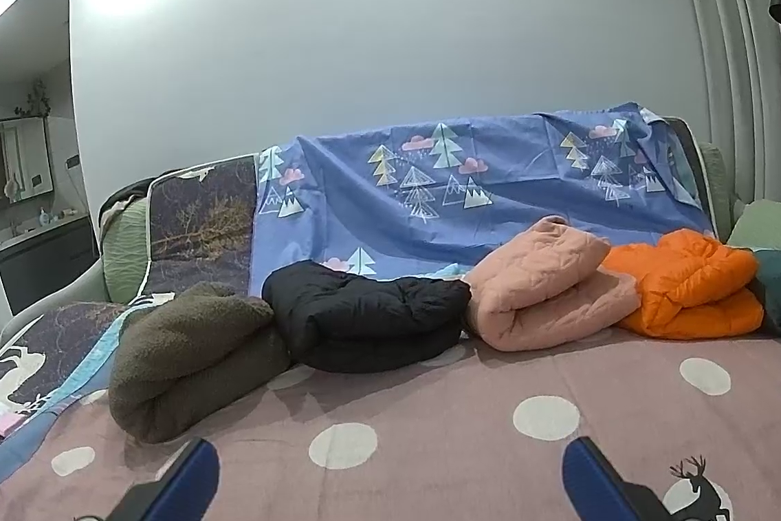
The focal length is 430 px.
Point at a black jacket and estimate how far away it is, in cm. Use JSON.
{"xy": [339, 322], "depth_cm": 47.3}
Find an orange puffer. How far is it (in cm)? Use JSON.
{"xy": [691, 282], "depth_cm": 44.9}
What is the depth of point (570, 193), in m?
1.13
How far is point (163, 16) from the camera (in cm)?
125.0
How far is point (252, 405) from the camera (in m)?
0.49
